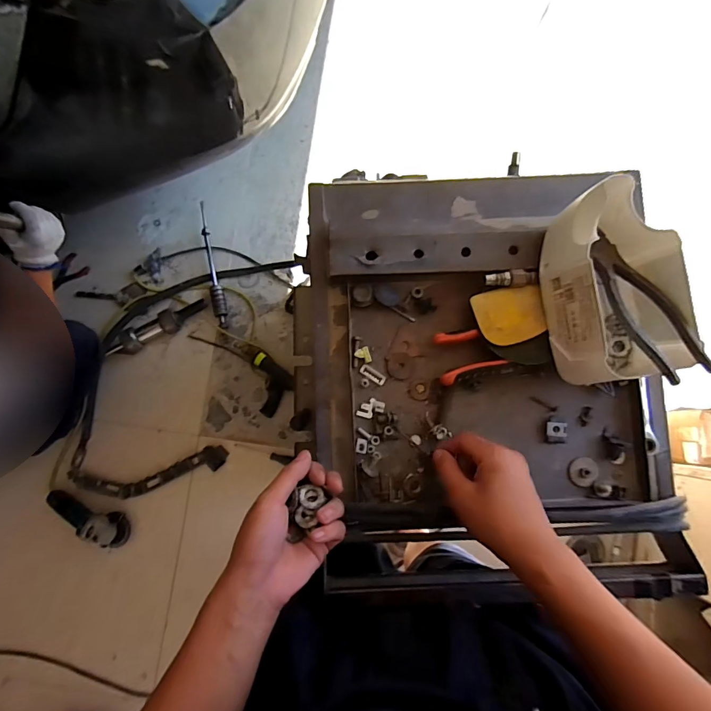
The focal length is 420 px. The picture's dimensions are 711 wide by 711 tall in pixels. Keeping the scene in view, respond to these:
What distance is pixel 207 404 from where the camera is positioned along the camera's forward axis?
1339 millimetres

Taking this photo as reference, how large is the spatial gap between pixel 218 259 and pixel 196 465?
0.680 m

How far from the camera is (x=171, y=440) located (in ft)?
4.320

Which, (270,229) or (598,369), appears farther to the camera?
(270,229)

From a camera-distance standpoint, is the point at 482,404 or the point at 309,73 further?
the point at 309,73

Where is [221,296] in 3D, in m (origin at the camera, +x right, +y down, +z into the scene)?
(-0.449, -0.194, 1.383)

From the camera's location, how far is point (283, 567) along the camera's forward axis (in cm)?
35.2

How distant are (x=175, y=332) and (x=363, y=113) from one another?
3.472ft

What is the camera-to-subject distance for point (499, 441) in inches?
18.29

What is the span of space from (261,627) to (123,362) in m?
1.207

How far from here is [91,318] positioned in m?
1.379

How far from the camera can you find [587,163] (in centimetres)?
209.5

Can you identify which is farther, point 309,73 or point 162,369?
point 309,73

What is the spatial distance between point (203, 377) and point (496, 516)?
46.41 inches

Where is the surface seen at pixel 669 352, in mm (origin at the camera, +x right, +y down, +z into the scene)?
(279, -2, 386)

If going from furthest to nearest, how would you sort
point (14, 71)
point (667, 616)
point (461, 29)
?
point (461, 29) > point (667, 616) > point (14, 71)

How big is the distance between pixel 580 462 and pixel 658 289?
0.622 ft

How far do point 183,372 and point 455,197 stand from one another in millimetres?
1110

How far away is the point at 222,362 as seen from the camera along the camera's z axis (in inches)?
53.57

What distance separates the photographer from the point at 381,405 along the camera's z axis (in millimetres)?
457

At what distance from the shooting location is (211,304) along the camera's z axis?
1370mm

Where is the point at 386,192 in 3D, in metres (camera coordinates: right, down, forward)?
(0.033, -0.185, 0.486)

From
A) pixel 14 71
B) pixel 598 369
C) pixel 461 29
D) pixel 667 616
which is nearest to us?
pixel 598 369
